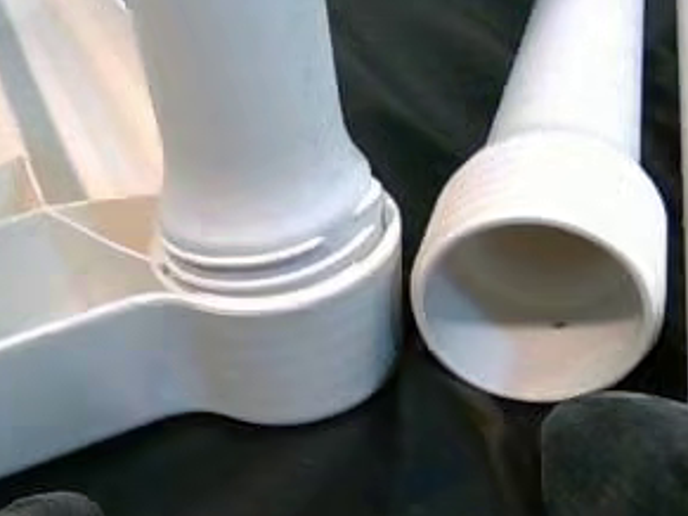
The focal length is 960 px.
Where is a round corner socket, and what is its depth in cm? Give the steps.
Pixel: (547, 211)
Opposite edges: (414, 267), (665, 267)
Apparent size = 665 - 414 = 251 px
True size: about 4.4 cm
Depth = focal length * true size / apparent size = 960 * 4.4 / 251 = 16.8 cm
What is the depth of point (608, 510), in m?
0.088
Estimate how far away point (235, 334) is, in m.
0.180
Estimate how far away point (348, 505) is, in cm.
18.0
